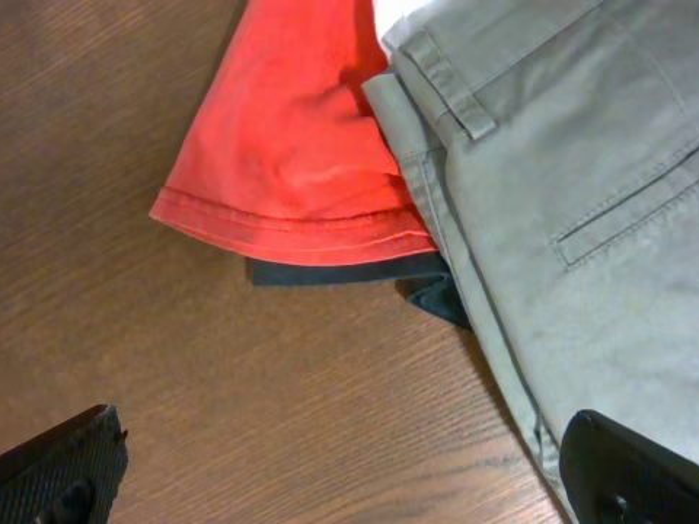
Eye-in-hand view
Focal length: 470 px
In terms of distance to the camera, which is greater: the point at x=570, y=124 or the point at x=60, y=392? Reply in plain English.
Answer:
I think the point at x=60, y=392.
Tell me: the point at x=70, y=322 or the point at x=562, y=284, which is nearer the camera? Reply in plain English.
Answer:
The nearer one is the point at x=562, y=284.
depth from camera for the point at x=495, y=303
Round it. Reply in plain English.
Answer:
I'd estimate 8 inches.
Find the distance between the point at x=379, y=124 and the camera. Round it. Reply in plain English.
Answer:
About 8 inches.
Camera-to-point at x=328, y=379 range? Round it. Reply in plain English.
Answer:
Estimated at 9 inches.
